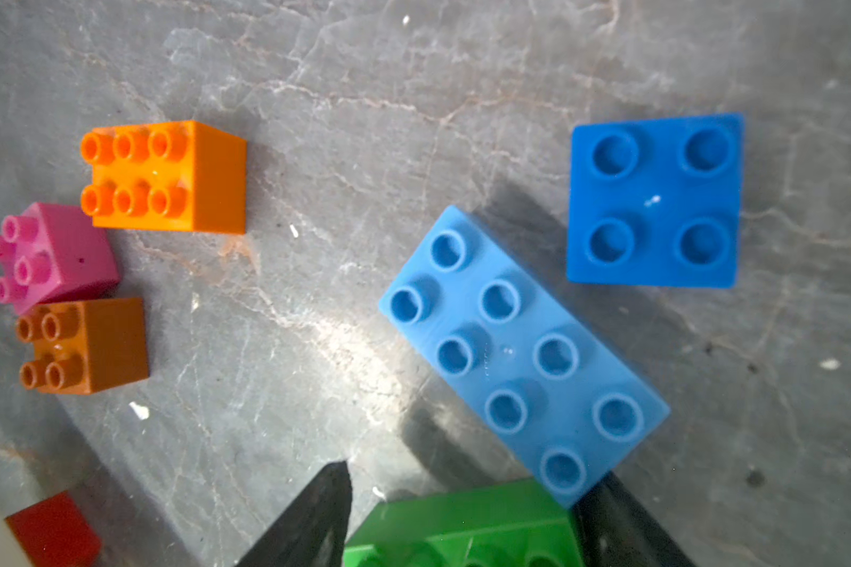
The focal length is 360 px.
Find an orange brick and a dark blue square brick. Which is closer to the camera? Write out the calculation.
Orange brick: at (169, 171), depth: about 11.3 cm
Dark blue square brick: at (655, 191), depth: about 7.1 cm
Comparison: 7.1 < 11.3
Closer to the camera: dark blue square brick
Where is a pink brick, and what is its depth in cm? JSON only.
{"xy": [51, 253], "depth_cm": 13.3}
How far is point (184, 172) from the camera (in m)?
0.111
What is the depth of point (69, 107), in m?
0.156
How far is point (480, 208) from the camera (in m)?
0.103
